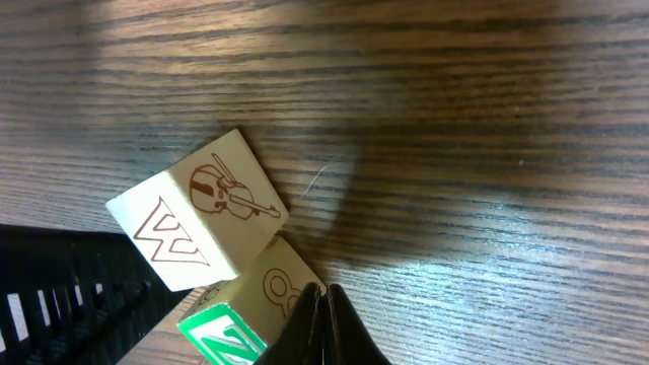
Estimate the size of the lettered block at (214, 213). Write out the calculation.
Physical size ≈ 3.8 cm
Edges: (144, 256), (269, 181)
Apparent size = √((269 - 144)² + (256 - 181)²) = 146 px
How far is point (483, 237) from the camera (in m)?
0.083
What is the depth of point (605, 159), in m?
0.065
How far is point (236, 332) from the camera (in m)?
0.088
